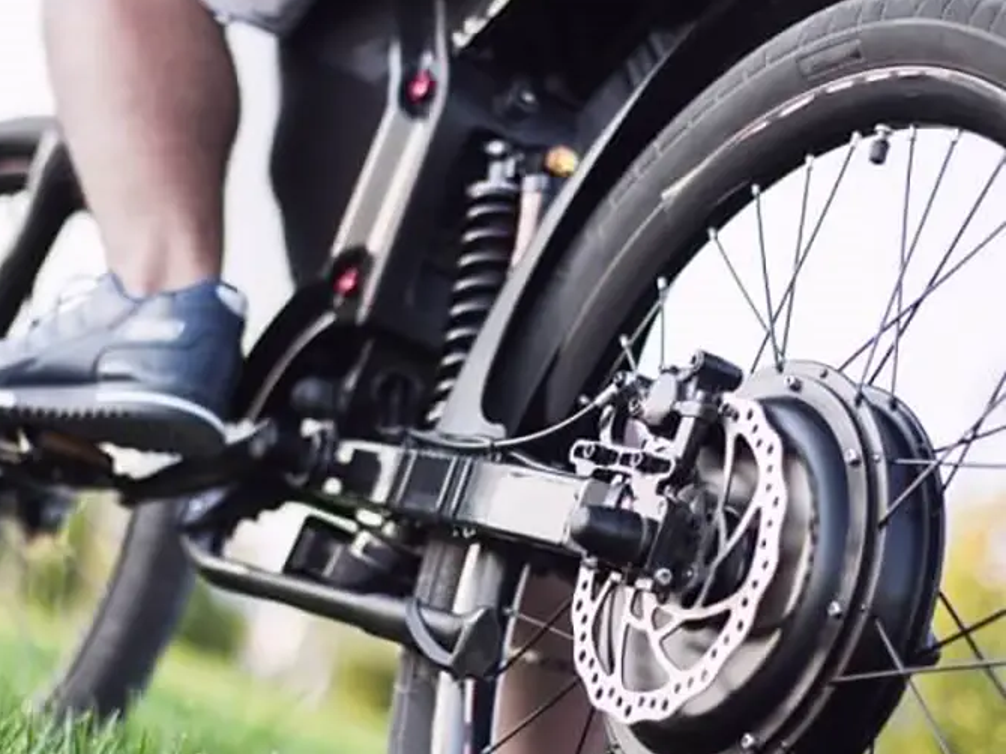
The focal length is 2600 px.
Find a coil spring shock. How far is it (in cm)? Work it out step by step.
Position in the image: (478, 266)
Edges: (433, 425), (508, 146)
Size in pixels = sqrt((508 - 433)^2 + (425 - 146)^2) = 289 px
Actual size ≈ 22.6 cm
Depth = focal length * actual size / size in pixels = 2600 * 22.6 / 289 = 203.3 cm
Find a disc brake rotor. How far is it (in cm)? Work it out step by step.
Position in the image: (667, 615)
Edges: (607, 714), (778, 437)
Size in pixels = sqrt((778 - 607)^2 + (714 - 437)^2) = 326 px
Actual size ≈ 20.5 cm
Depth = focal length * actual size / size in pixels = 2600 * 20.5 / 326 = 163.5 cm
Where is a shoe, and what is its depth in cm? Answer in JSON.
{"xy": [107, 371], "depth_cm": 204.6}
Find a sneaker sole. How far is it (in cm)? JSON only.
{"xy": [86, 415], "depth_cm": 204.5}
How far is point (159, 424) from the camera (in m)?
2.010
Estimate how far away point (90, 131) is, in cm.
215.8
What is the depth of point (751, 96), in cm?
174.0
